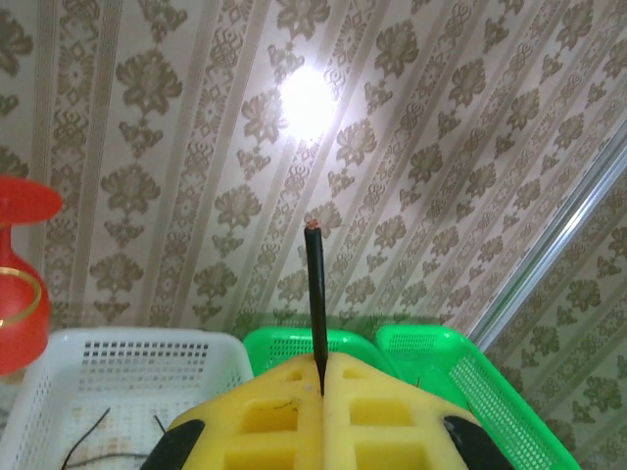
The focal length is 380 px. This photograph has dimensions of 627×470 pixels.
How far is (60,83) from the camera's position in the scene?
0.394 meters

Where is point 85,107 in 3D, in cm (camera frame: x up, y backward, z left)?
(14.1, -41.3, 25.3)

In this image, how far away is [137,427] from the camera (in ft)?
1.694

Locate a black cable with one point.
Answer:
[316,294]

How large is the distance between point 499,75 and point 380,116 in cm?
20.5

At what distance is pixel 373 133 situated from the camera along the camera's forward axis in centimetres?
56.1

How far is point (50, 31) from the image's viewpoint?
36.8cm

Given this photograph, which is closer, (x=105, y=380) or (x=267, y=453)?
(x=267, y=453)

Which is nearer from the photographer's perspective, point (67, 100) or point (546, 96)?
point (67, 100)

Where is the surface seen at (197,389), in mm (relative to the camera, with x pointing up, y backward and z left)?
(-238, -588, 185)

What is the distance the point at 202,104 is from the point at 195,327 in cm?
37.1

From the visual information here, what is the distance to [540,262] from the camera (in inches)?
33.77

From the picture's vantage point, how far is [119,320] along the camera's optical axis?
580mm

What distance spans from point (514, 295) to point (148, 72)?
34.47 inches

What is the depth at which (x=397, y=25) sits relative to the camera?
19.09 inches

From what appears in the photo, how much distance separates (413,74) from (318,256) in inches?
20.86

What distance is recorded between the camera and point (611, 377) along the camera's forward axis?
73.7 cm

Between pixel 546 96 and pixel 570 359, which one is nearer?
pixel 546 96
